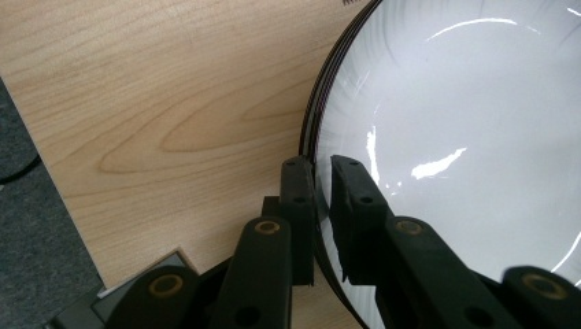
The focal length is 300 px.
How far is the spot at (x=292, y=129) from where the picture was taken? [centimetres] Round it. Say it as you would aloud. -> sixteen centimetres
Please tell me the depth of the spot at (x=293, y=48) as seen from the camera. [centimetres] Round it. Say it as you would aloud. -> fifteen centimetres
Compute the depth of the spot at (x=469, y=176) in camera coordinates. [centimetres] Round it. Say it as you would aloud. -> sixteen centimetres
How far does the spot at (x=426, y=37) lie from the point of view of this shot? [centimetres] Round it. Say it as you would aloud. -> twelve centimetres
What is the distance between the camera and the spot at (x=198, y=232)? [centimetres] Round it. Say it as you would aloud. -> fifteen centimetres
I need to know: is the spot at (x=243, y=14) over 20 centimetres from the camera? (yes/no) -> no
